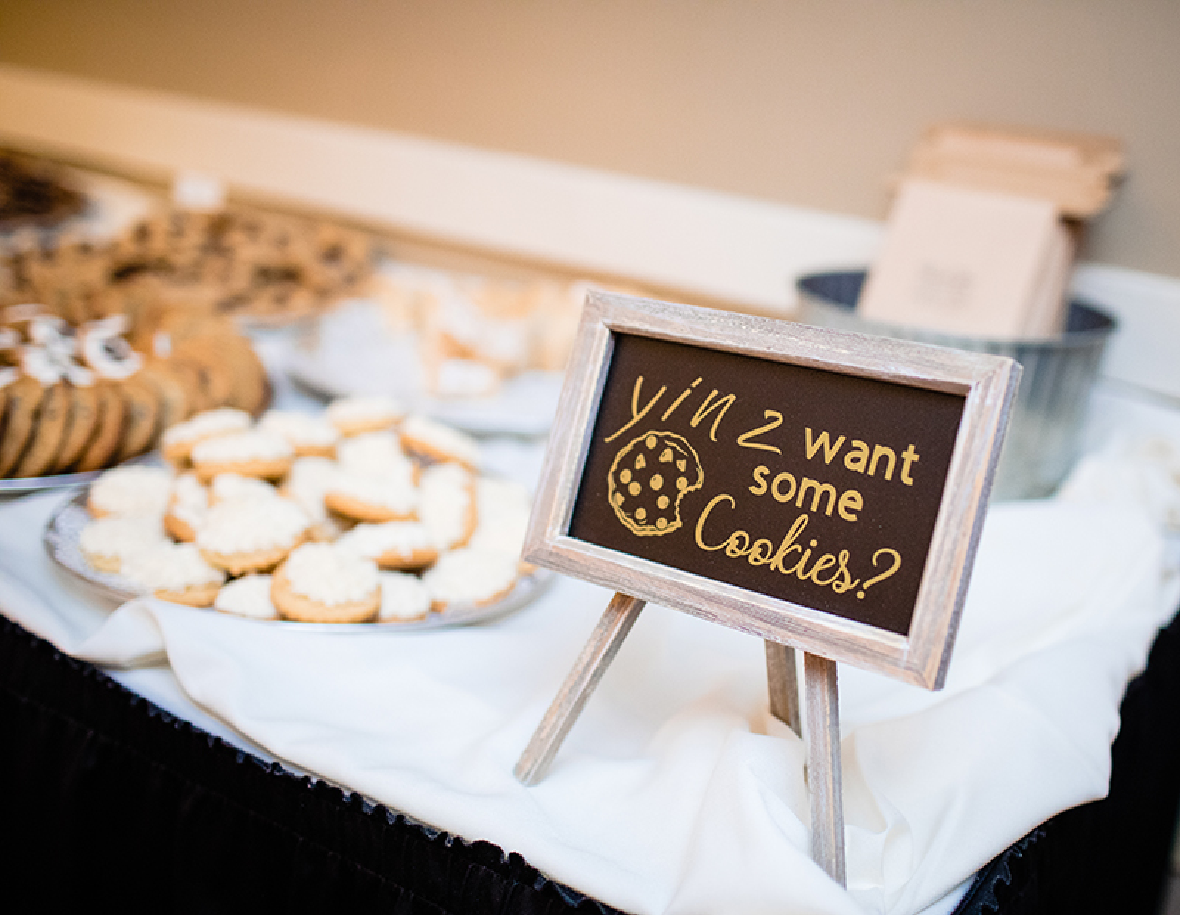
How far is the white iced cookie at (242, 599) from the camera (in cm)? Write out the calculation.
Opposite edges: (213, 605), (274, 605)
Physical size ≈ 5.6 cm
Size in pixels = 274 − 213 = 61 px
Focal length ≈ 880 px
Distance = focal length × physical size / size in pixels = 880 × 5.6 / 61 = 80.8 cm
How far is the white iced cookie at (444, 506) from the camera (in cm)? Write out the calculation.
Opposite edges: (447, 462), (447, 550)
Physical size ≈ 9.9 cm
Size in pixels = 550 − 462 = 88 px
Distance = focal length × physical size / size in pixels = 880 × 9.9 / 88 = 99.0 cm
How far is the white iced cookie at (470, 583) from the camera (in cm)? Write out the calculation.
Opposite edges: (423, 583), (517, 568)
Physical size ≈ 9.8 cm
Size in pixels = √((517 − 423)² + (583 − 568)²) = 95 px
Distance = focal length × physical size / size in pixels = 880 × 9.8 / 95 = 90.8 cm
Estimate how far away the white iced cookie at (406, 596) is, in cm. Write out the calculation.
Opposite edges: (380, 598), (430, 598)
Physical size ≈ 4.8 cm
Size in pixels = 430 − 380 = 50 px
Distance = focal length × physical size / size in pixels = 880 × 4.8 / 50 = 84.5 cm
